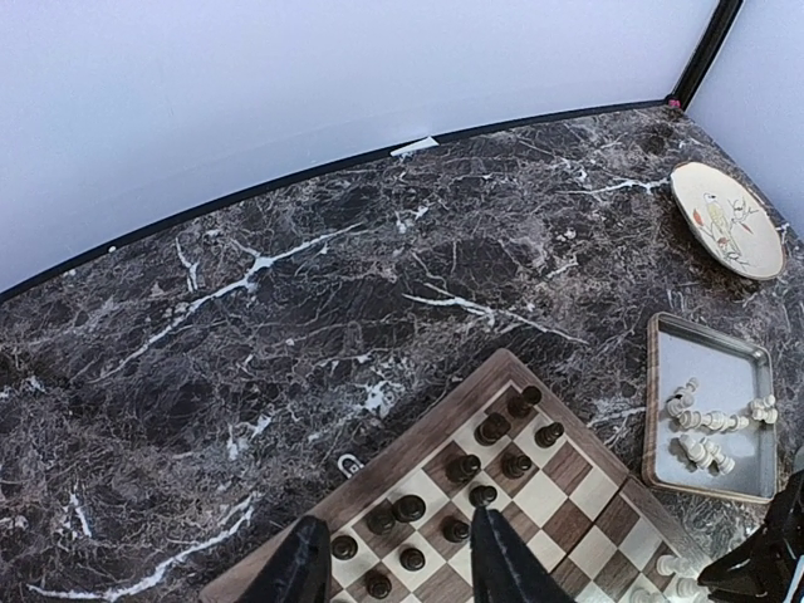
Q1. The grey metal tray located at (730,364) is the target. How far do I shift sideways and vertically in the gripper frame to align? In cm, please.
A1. 35cm right; 12cm down

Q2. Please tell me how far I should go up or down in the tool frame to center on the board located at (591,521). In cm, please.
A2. 16cm down

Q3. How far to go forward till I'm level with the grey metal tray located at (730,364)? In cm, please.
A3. roughly 24cm

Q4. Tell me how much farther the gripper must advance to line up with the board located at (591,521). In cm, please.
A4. roughly 11cm

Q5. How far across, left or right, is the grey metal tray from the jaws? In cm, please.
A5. 35cm right

